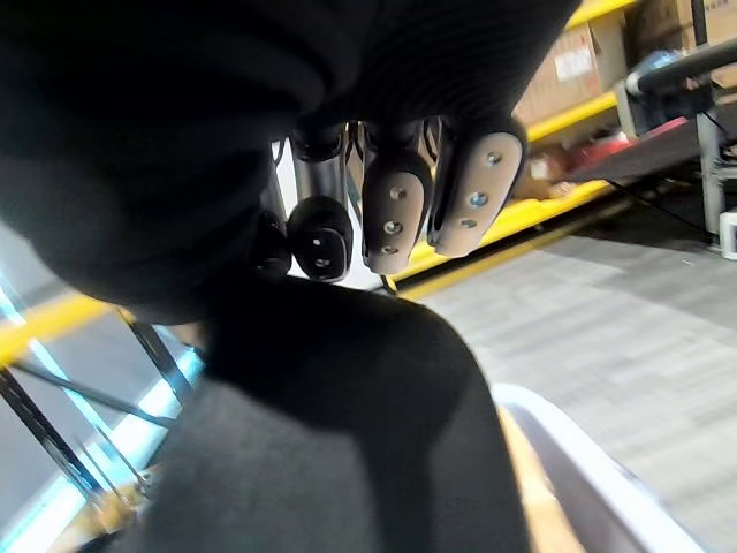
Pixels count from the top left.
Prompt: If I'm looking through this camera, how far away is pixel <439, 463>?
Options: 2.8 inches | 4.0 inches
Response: 2.8 inches

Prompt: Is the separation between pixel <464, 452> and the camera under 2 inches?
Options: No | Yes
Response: No

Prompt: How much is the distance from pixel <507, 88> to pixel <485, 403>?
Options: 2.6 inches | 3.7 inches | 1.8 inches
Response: 2.6 inches

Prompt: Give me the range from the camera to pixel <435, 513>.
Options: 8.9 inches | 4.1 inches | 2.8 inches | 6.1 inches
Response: 2.8 inches

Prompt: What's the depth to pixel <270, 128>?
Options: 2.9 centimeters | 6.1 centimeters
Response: 6.1 centimeters

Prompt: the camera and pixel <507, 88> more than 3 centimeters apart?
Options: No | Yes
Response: Yes

